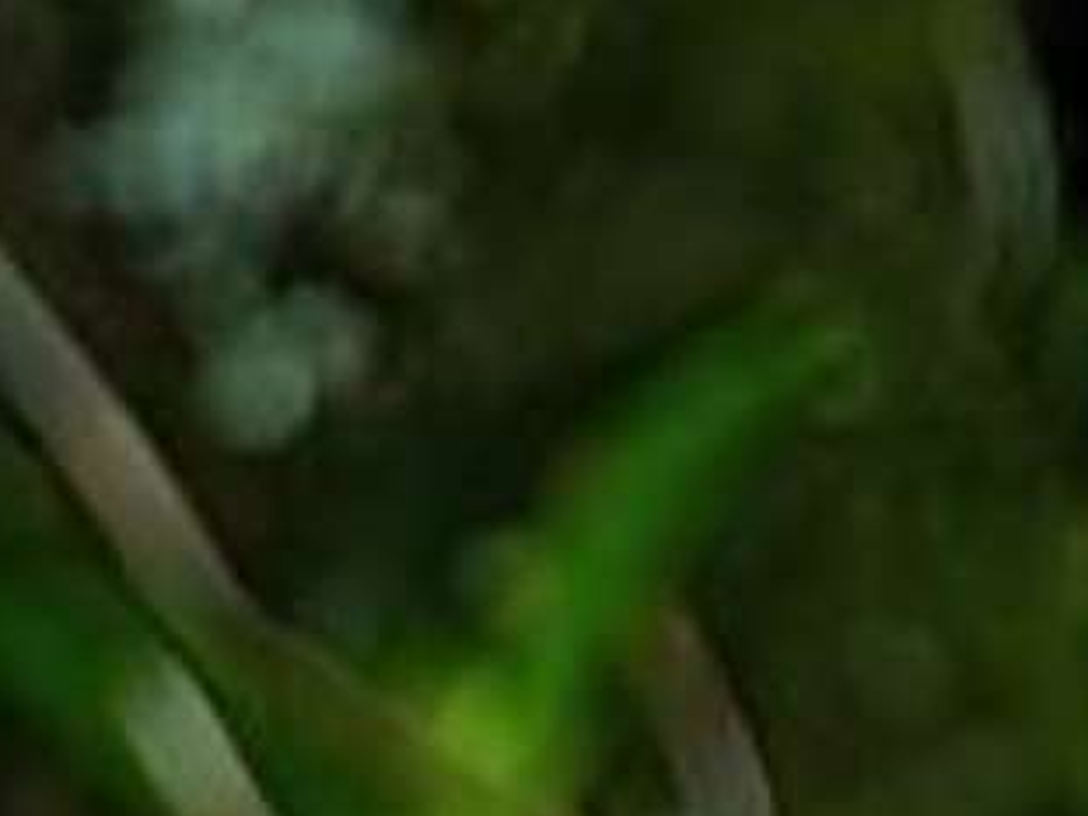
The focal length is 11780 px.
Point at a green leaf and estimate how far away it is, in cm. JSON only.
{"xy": [631, 537], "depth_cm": 106.5}
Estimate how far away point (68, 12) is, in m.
1.13
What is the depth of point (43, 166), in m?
1.13
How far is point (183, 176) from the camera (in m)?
1.13
